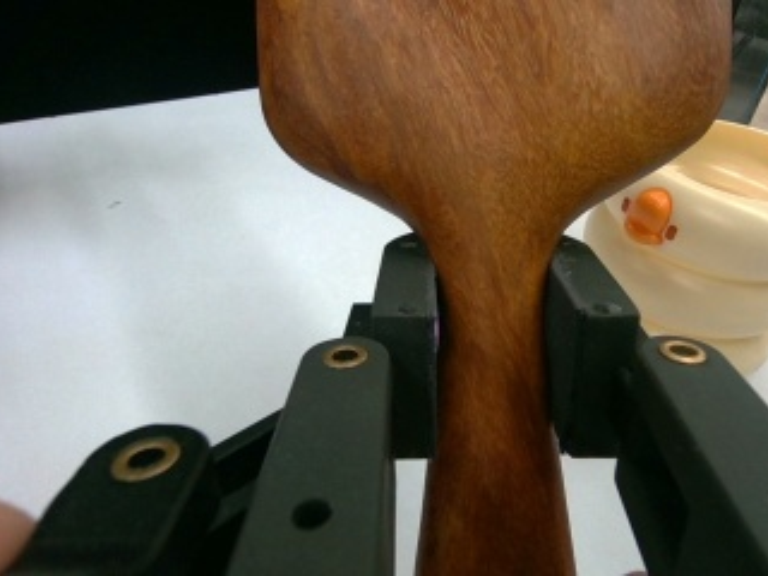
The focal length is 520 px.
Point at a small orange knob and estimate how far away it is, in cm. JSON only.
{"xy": [649, 210], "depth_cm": 20.2}
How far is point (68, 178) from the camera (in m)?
0.34
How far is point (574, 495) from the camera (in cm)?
20.3
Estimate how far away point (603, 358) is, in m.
0.07
